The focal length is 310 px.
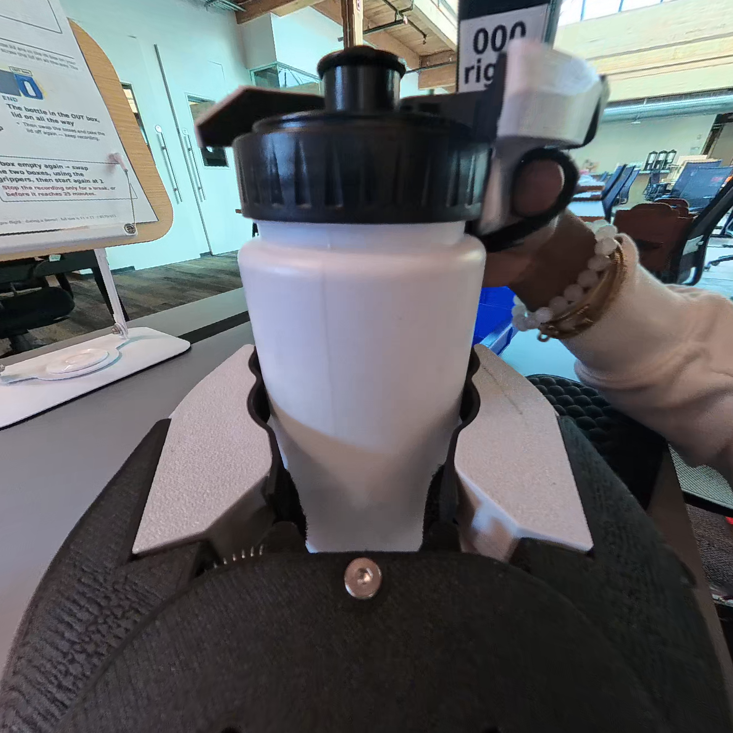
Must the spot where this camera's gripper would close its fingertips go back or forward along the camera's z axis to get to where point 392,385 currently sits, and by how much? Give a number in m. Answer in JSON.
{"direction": "back", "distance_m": 0.067}

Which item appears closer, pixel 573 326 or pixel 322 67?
pixel 322 67

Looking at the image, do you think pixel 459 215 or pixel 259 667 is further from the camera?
pixel 459 215

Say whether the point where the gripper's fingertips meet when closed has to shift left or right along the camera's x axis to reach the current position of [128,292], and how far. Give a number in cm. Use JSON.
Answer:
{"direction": "left", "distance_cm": 246.6}

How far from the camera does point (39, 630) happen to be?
0.047 meters

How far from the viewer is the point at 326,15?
4.603m

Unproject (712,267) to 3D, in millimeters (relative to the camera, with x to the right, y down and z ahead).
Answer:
(3805, -1089, 3382)

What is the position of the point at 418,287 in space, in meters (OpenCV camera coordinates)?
(0.011, -0.017, 0.065)

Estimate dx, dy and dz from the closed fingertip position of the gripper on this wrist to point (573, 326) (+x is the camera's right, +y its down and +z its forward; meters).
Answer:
(0.127, -0.015, 0.044)

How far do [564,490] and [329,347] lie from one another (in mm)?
60

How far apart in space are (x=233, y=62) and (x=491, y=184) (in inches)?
248.36

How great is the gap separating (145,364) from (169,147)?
5.099 meters

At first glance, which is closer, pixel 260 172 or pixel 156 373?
pixel 260 172

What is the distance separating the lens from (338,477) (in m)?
0.094

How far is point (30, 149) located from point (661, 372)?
0.584 m

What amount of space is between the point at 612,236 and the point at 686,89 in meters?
7.765

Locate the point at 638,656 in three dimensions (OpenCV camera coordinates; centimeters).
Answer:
(3.9, 4.2, 4.4)

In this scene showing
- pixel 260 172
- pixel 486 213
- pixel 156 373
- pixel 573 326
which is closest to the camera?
pixel 260 172

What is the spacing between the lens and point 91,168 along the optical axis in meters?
0.357

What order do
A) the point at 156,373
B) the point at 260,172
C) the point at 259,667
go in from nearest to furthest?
the point at 259,667 → the point at 260,172 → the point at 156,373

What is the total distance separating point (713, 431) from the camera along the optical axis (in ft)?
0.622

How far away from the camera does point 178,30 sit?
3.736 metres

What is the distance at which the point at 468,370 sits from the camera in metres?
0.117

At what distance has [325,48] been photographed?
478.5 cm

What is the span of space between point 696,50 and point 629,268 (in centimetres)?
783.1

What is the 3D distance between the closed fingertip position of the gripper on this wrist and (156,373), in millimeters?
363

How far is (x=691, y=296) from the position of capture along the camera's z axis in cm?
19.0
